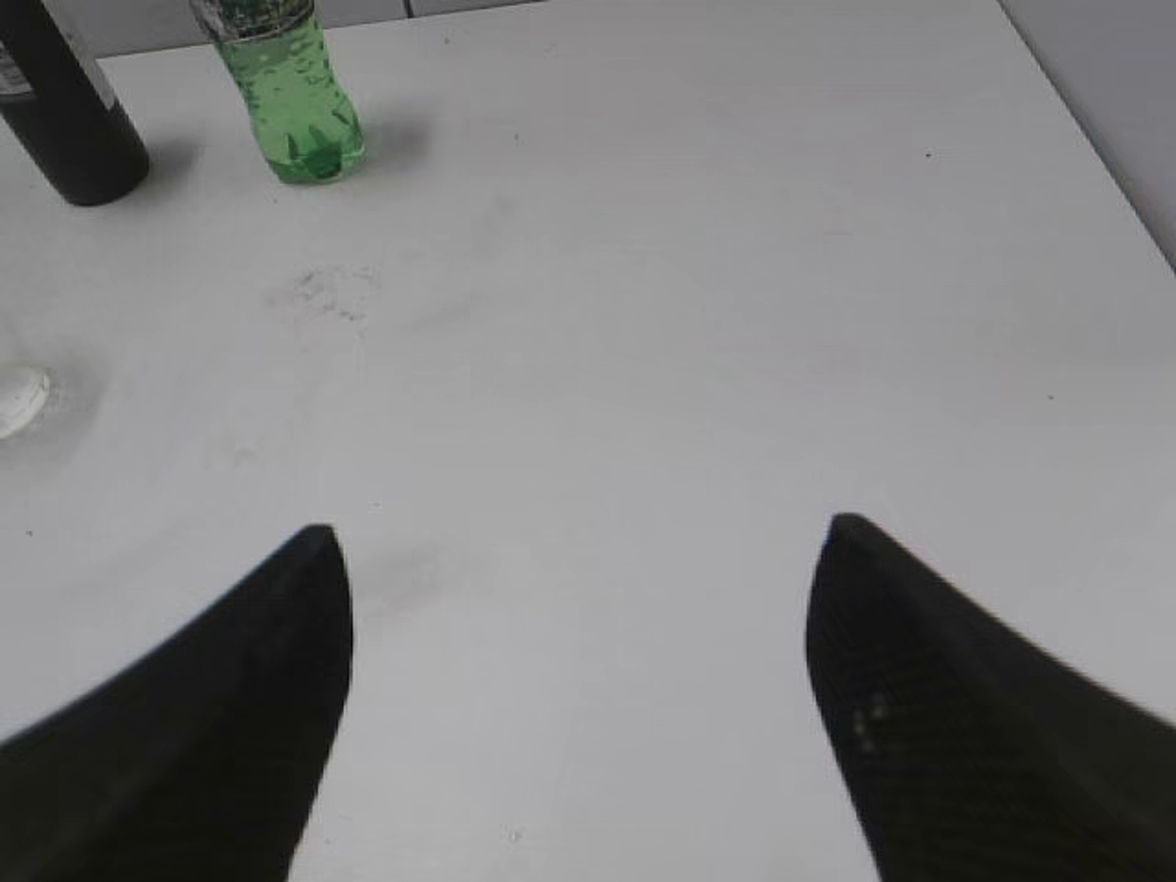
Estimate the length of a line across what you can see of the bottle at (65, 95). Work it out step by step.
Physical size ≈ 5.6 cm
Endpoints: (14, 127), (102, 74)
Apparent size = √((102 − 14)² + (127 − 74)²) = 103 px
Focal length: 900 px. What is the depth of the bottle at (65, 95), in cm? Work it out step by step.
Depth = focal length × physical size / apparent size = 900 × 5.6 / 103 = 48.9 cm
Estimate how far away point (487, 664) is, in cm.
34.9
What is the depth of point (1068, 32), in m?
0.52
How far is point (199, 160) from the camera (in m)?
0.57
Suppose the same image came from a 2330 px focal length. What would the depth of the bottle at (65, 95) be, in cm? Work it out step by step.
Depth = focal length × physical size / apparent size = 2330 × 5.6 / 103 = 126.7 cm
